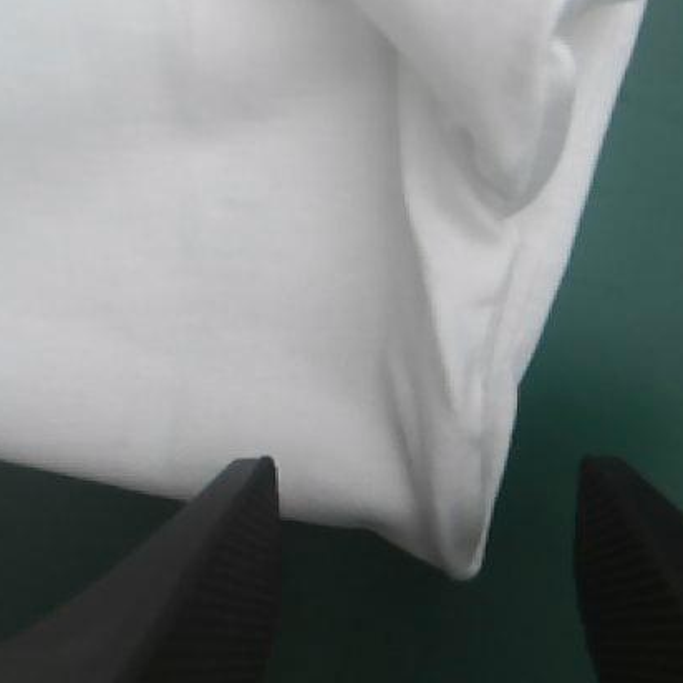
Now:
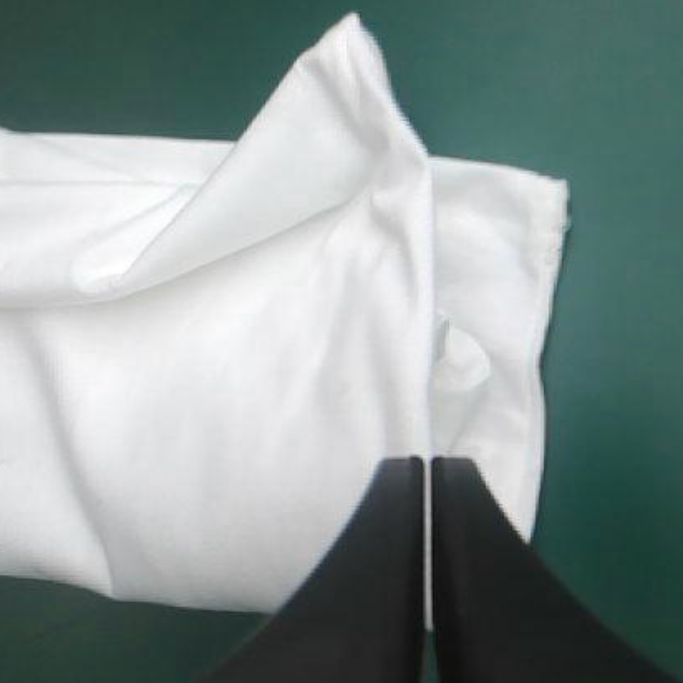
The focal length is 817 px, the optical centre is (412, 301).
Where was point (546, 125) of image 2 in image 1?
out of view
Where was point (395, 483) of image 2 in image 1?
on the gripper
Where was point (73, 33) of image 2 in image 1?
out of view
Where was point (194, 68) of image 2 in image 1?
out of view
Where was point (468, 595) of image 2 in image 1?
on the gripper
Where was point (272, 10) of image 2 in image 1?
out of view
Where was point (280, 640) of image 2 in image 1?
on the gripper
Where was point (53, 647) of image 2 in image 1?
out of view
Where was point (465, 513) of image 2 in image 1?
on the gripper
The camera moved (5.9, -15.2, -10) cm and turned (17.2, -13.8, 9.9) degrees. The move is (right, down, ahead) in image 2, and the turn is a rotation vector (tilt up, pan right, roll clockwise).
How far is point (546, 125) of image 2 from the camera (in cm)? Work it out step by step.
In image 1: out of view, so can't triangulate
Depth by eye ≈ 27.5 cm
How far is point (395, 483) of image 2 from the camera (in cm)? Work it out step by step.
In image 1: it moves with the camera, so can't triangulate
Depth by eye ≈ 10.8 cm
